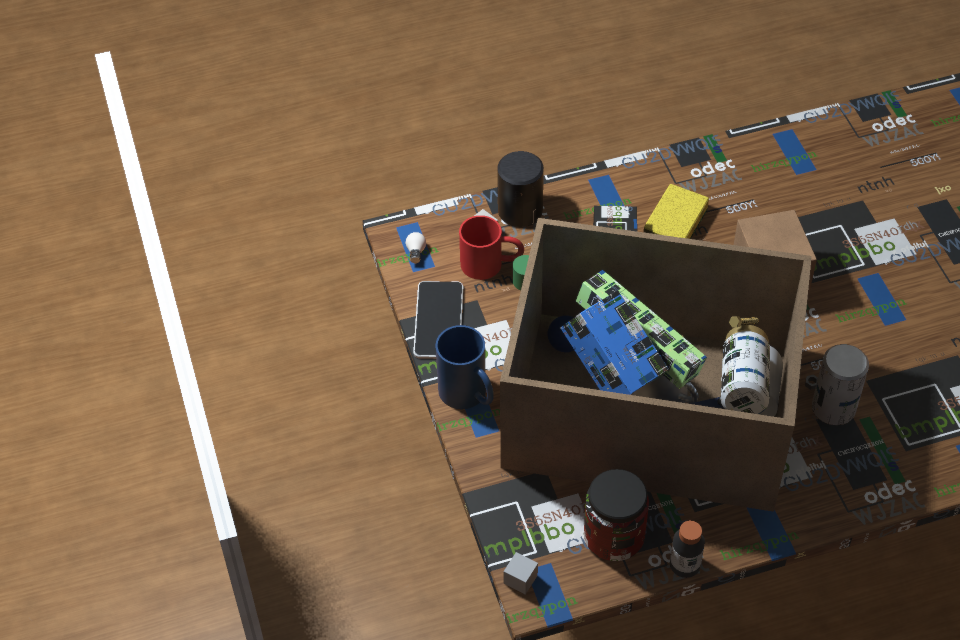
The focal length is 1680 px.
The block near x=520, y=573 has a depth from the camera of 2.32 m.
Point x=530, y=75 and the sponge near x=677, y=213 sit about 1.30 m from each other.
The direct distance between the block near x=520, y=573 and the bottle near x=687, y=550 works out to 0.23 m.
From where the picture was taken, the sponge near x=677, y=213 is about 2.72 m away.
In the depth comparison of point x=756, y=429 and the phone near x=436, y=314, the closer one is point x=756, y=429.
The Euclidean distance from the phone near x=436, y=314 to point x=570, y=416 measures 0.39 m.
